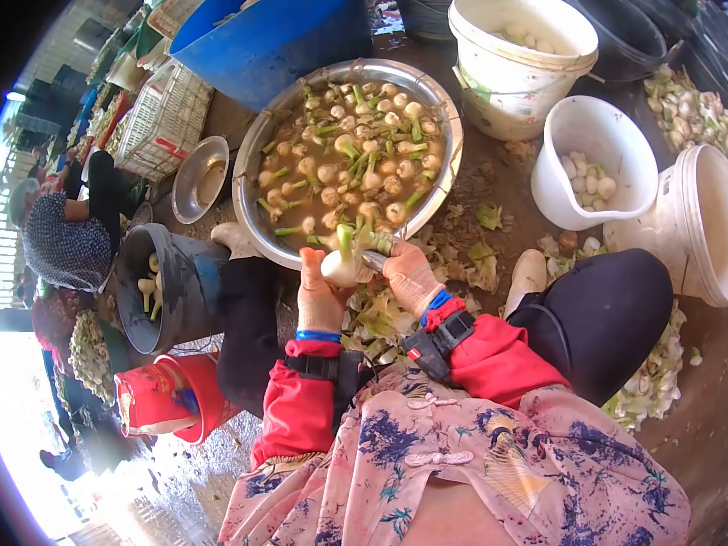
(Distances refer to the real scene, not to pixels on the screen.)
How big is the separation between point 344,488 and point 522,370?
22.6 centimetres

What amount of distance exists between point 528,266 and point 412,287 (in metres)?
0.39

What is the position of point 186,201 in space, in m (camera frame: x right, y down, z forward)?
(-0.720, -0.286, 0.942)

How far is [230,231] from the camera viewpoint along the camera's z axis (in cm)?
78.0

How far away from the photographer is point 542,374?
0.26 meters

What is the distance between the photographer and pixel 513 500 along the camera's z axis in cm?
12.0

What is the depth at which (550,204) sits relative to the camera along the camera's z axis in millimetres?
513

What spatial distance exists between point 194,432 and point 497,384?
32.58 inches

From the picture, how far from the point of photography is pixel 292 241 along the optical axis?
0.67 m

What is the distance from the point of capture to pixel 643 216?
1.183 feet

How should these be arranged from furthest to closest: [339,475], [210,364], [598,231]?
[210,364]
[598,231]
[339,475]

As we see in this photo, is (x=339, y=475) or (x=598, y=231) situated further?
(x=598, y=231)

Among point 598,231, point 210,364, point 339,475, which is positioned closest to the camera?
point 339,475

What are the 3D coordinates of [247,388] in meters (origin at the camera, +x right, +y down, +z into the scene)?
(-0.264, 0.248, 0.549)

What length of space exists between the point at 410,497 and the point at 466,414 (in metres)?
0.13

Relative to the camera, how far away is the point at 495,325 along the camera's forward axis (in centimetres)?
33.2

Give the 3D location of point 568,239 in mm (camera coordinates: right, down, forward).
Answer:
(523, -91, 586)

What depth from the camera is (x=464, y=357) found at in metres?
0.32

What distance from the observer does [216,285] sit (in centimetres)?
66.1

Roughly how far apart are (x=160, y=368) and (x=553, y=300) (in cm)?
91.7

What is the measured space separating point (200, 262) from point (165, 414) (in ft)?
1.40

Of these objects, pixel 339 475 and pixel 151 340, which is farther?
pixel 151 340
